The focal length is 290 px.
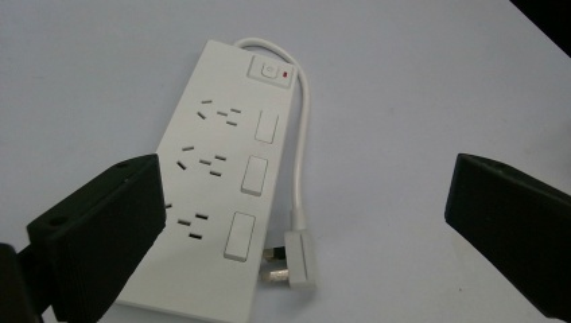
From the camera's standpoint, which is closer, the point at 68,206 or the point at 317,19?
the point at 68,206

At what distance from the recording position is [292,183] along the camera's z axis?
0.718 feet

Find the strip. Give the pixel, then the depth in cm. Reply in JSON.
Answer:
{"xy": [216, 182], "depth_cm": 19.7}

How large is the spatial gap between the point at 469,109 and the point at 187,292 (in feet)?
1.138

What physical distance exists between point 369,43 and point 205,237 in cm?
29.4

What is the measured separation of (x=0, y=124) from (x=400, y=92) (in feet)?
1.154

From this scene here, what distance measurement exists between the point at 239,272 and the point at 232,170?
6.8 centimetres

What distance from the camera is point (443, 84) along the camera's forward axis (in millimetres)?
348

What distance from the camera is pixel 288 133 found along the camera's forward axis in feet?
0.847

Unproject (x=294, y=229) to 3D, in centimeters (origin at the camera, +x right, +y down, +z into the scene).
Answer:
(0.6, 4.6, 19.9)

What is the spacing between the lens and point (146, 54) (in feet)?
0.867

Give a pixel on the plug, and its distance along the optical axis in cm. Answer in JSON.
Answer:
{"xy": [296, 259], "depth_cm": 17.8}

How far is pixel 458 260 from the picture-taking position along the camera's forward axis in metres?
0.241

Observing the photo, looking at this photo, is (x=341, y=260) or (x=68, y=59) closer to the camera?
(x=341, y=260)

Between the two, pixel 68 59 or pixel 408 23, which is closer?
pixel 68 59

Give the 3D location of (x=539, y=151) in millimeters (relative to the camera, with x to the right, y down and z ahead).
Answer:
(293, -12, 335)

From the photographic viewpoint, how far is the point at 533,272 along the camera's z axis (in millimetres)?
68

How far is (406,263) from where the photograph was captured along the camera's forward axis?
229mm

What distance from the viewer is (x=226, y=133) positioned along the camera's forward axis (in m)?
0.217
